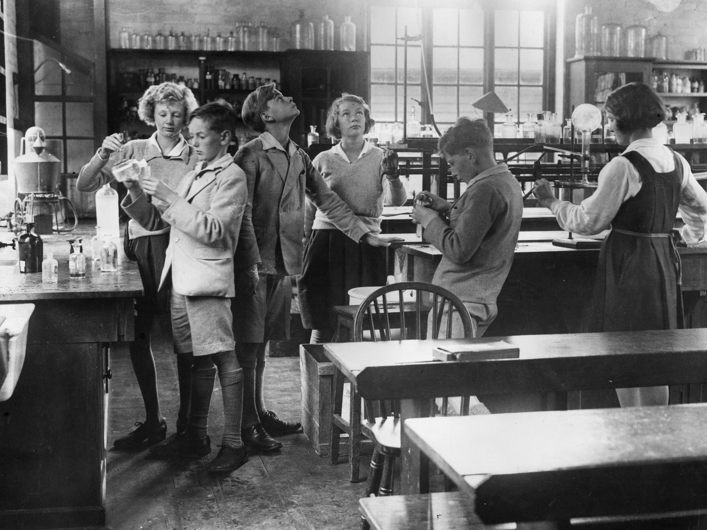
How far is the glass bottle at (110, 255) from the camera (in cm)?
308.6
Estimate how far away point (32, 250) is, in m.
2.928
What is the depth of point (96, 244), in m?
3.127
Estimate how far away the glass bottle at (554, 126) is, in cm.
539.5
